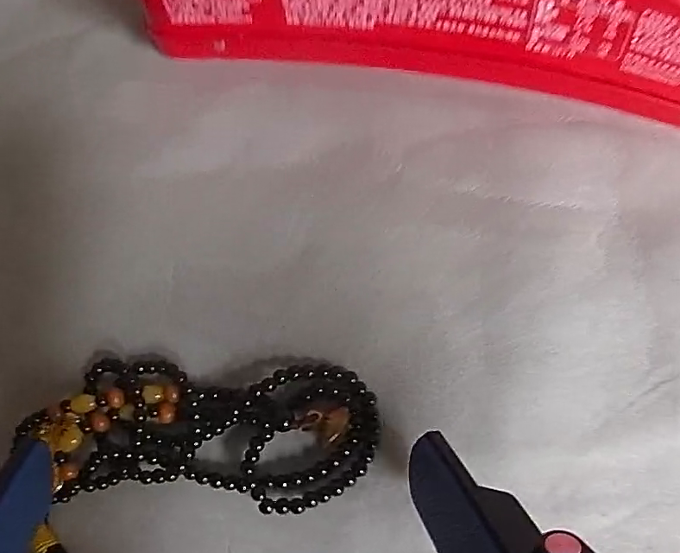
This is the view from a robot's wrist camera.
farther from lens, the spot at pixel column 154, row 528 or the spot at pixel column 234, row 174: spot at pixel column 234, row 174
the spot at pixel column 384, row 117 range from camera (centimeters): 17.3
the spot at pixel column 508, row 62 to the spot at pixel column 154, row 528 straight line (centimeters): 18.4
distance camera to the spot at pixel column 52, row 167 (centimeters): 17.3
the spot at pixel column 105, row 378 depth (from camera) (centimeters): 13.8
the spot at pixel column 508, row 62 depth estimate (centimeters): 16.9
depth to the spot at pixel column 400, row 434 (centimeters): 13.2
